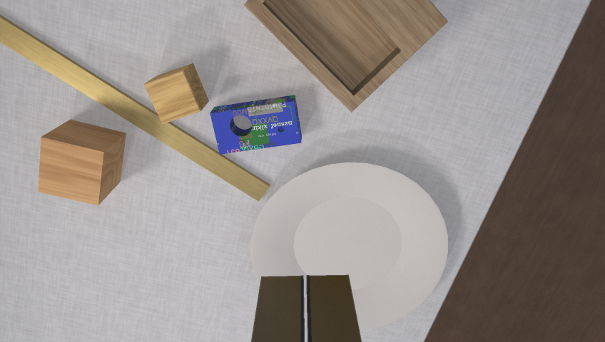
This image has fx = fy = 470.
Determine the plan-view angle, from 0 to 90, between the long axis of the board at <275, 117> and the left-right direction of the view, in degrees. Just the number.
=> 9
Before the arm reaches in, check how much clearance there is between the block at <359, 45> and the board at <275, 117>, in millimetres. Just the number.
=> 29
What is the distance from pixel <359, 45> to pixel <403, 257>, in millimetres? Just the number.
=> 203
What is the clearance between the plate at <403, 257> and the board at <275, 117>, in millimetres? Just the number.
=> 25
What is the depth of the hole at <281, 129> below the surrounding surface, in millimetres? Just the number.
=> 3
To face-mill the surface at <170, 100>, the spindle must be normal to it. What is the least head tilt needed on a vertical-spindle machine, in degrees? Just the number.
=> 0
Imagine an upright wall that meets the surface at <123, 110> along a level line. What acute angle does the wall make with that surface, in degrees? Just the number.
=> 90
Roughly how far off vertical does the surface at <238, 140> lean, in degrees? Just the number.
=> 90
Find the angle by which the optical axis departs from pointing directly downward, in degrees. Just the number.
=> 23
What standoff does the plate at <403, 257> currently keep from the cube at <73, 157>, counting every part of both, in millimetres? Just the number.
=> 122
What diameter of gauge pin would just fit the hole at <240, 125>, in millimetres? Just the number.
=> 18
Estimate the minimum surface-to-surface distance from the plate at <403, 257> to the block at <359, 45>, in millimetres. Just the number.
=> 52
